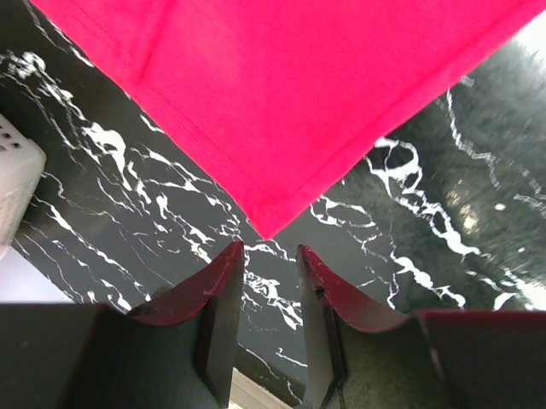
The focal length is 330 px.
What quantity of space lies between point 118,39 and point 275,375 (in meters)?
0.310

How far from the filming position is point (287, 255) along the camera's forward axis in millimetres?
247

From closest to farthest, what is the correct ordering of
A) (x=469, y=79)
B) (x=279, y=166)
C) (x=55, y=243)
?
(x=469, y=79) < (x=279, y=166) < (x=55, y=243)

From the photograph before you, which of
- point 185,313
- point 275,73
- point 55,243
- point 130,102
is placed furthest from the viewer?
point 55,243

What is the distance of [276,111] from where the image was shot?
19.5cm

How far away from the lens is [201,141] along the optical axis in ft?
0.731

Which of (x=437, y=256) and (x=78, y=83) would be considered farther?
(x=78, y=83)

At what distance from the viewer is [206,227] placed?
0.263 meters

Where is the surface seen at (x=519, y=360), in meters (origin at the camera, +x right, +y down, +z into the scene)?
(0.023, 0.014, 0.031)

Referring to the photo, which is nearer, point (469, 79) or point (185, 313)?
point (185, 313)

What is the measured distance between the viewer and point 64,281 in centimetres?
38.1

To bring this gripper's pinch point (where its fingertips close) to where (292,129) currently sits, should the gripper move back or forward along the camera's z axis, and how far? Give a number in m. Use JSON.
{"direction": "forward", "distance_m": 0.048}

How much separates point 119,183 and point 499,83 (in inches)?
10.46

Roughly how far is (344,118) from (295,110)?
0.093 feet

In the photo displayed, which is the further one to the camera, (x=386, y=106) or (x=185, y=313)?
(x=386, y=106)

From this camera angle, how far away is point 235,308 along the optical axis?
0.394 ft

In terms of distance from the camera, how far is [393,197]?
197mm

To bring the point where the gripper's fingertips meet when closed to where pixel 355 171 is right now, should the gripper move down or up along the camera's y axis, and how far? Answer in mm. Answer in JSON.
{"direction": "up", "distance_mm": 41}

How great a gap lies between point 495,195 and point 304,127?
0.110 meters

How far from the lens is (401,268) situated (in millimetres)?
218

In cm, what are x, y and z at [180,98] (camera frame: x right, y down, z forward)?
(-6.1, -7.1, 21.4)

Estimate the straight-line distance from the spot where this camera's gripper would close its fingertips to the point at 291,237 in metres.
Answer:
0.089

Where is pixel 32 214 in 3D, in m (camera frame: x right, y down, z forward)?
(-0.250, 0.007, 0.340)

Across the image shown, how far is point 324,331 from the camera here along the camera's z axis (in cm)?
7.4

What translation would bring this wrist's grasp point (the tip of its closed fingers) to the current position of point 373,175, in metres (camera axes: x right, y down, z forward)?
(0.060, -0.038, 0.046)

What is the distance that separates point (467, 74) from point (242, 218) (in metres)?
0.163

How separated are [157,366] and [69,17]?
254mm
